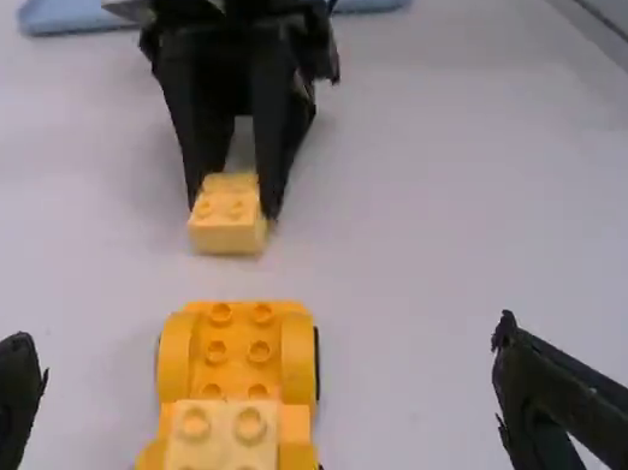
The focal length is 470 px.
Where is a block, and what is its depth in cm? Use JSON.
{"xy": [226, 222], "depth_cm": 22.0}
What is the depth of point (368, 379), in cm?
18.5
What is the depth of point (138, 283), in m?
0.227
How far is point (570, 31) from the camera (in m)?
0.383
